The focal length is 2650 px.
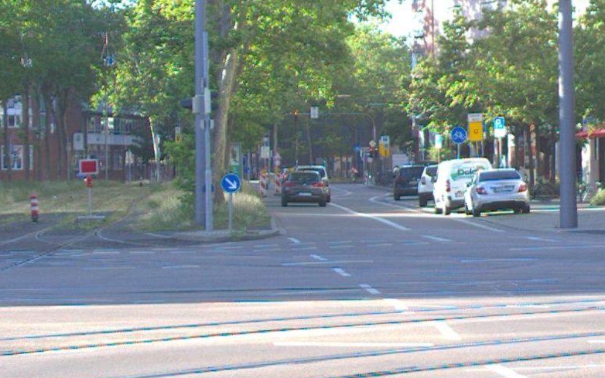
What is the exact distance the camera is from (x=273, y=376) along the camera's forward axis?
1999cm

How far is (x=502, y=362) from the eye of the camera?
2116 cm

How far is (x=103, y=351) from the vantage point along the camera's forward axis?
898 inches

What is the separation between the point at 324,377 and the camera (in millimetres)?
19990

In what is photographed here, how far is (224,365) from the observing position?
21.0 m

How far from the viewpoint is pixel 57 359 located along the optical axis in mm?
21467

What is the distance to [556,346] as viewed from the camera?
2270cm

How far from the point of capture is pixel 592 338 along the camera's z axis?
937 inches

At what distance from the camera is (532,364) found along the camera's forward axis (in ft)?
68.1
